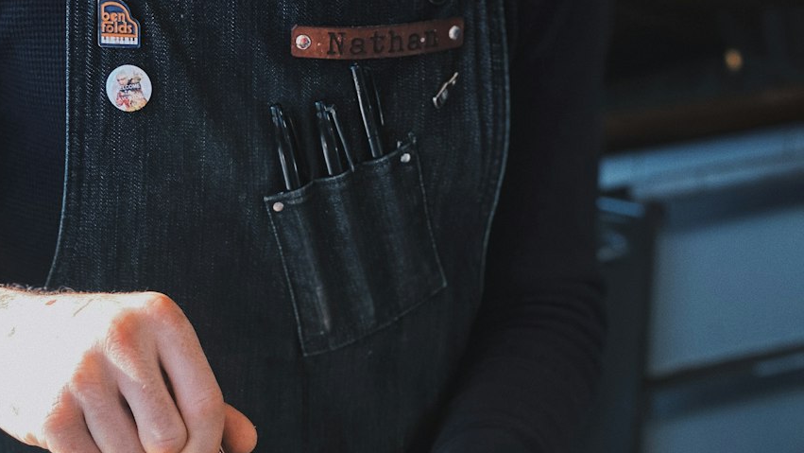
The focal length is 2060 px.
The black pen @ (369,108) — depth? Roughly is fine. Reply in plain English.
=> Depth: 1048 millimetres.
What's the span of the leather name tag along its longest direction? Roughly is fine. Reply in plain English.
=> I'd say 86 millimetres.
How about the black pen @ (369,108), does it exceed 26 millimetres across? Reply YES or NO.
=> NO.
